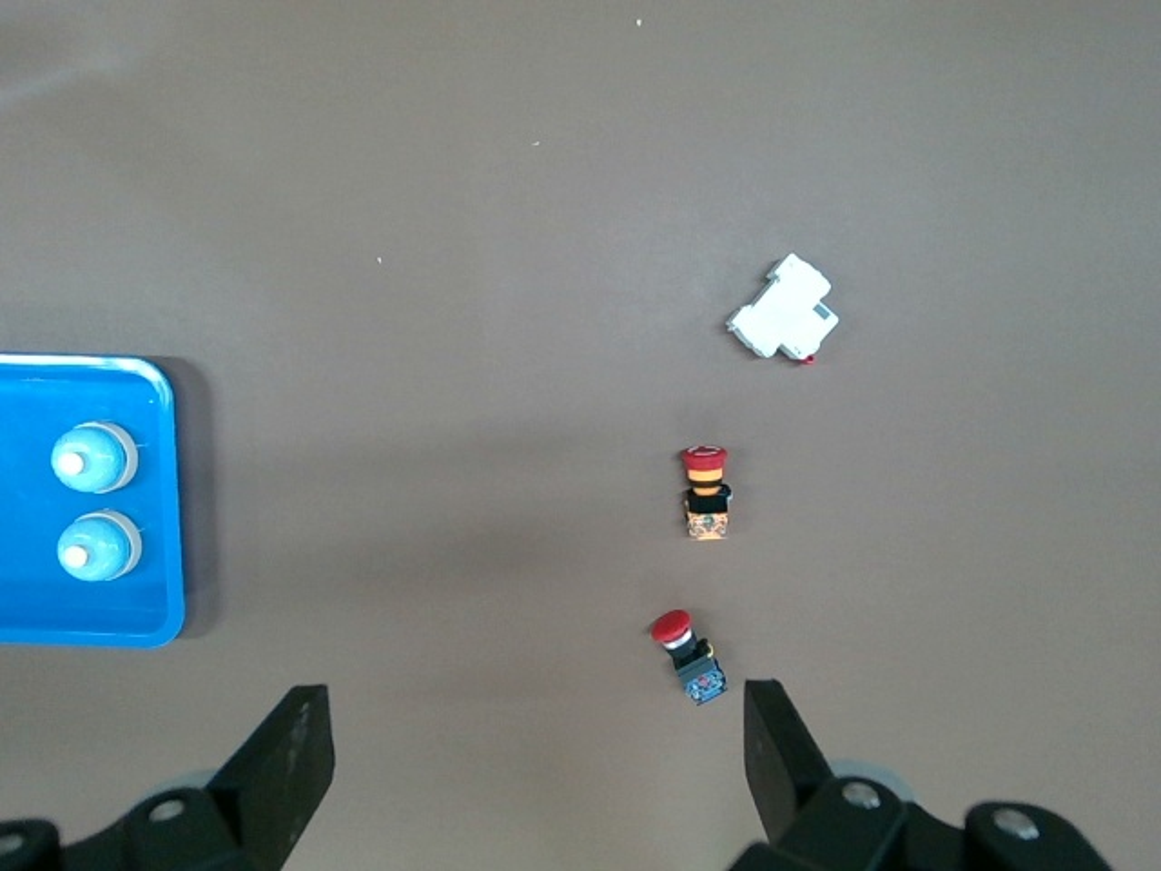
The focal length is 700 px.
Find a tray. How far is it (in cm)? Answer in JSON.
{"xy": [49, 391], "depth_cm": 62.9}
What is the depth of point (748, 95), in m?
0.58
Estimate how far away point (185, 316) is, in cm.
62.2
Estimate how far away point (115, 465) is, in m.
0.61
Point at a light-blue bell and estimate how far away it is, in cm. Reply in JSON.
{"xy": [95, 454], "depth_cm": 60.3}
